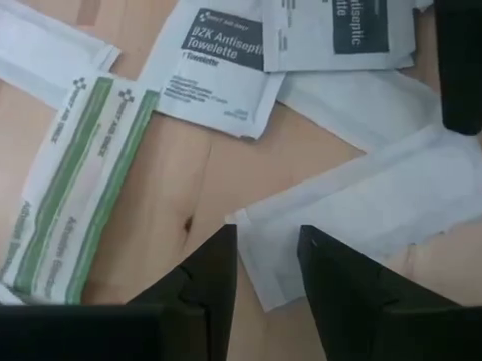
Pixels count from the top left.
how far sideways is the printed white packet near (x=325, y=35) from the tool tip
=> 19 millimeters right
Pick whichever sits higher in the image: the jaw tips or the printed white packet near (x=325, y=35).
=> the printed white packet near (x=325, y=35)
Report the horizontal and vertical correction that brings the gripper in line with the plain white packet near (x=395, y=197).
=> 39 millimeters right, 13 millimeters up
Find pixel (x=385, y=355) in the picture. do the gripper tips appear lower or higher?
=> higher
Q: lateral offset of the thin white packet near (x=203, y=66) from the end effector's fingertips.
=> 25 millimeters left
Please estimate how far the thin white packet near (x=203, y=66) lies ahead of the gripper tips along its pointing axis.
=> 30 millimeters
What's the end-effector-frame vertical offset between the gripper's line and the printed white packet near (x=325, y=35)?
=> 63 millimeters up
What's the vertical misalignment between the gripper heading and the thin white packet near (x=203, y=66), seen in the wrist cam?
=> 53 millimeters up
